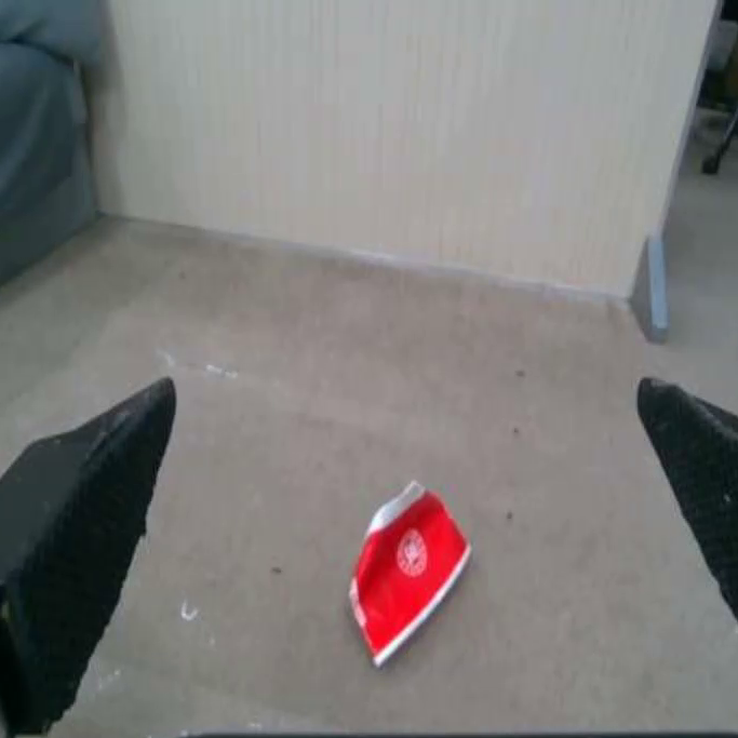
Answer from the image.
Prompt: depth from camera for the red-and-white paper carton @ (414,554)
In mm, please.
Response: ~569 mm

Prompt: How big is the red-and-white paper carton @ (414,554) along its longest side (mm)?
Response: ~144 mm

